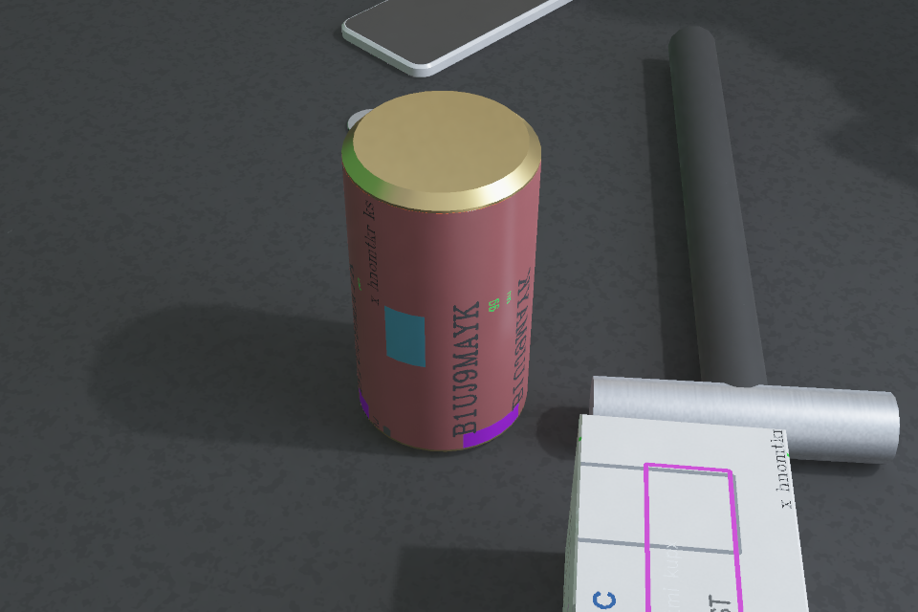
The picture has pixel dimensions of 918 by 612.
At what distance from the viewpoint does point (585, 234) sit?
0.563 m

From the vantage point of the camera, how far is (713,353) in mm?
476

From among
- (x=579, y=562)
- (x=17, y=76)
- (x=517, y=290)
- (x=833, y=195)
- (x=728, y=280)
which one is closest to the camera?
(x=579, y=562)

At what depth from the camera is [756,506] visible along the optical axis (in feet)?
1.174

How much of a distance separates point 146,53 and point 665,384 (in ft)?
1.212

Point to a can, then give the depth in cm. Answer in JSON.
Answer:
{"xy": [442, 265], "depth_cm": 40.0}

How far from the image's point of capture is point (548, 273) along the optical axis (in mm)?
543

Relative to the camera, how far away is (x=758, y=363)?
471 mm

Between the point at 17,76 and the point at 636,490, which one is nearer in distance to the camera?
the point at 636,490

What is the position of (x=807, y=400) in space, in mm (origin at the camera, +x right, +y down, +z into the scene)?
(127, 34, 452)

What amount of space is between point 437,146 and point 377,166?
0.072ft

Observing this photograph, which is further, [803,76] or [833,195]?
[803,76]

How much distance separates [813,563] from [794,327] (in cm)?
12.0

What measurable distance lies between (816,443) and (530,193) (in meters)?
0.145

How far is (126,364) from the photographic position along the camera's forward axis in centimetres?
50.1

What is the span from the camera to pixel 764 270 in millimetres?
546

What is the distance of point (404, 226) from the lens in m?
0.392

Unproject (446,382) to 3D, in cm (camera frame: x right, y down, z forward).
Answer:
(-0.5, 2.7, 43.7)
